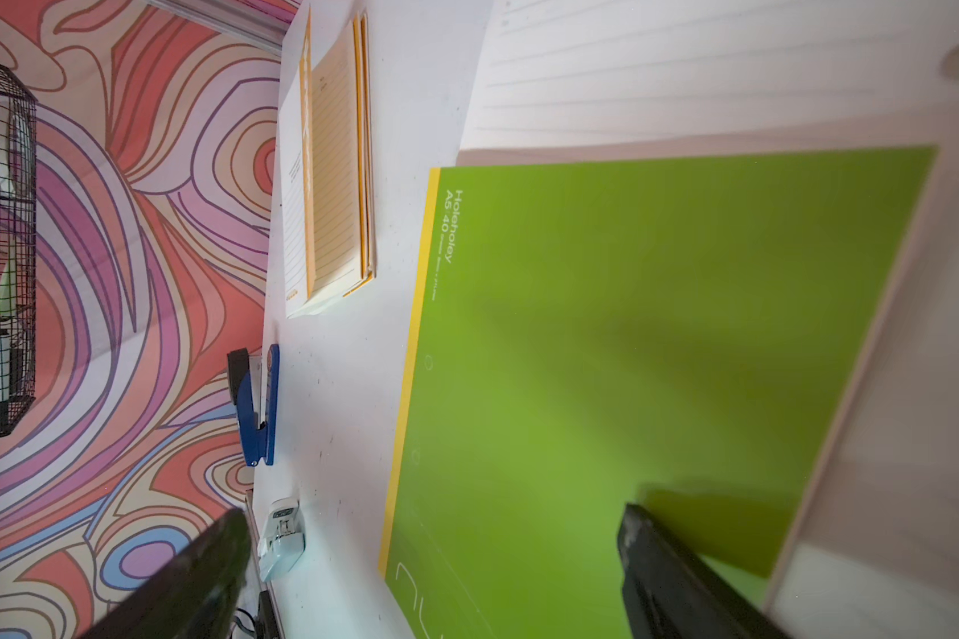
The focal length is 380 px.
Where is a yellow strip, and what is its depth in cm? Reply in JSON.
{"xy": [434, 173], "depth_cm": 20.1}
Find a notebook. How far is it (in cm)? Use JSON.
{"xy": [324, 144], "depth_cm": 33.3}
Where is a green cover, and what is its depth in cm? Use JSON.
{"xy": [651, 303], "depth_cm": 10.5}
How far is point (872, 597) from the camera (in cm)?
7.3
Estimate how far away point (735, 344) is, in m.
0.090
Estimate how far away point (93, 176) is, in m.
0.534
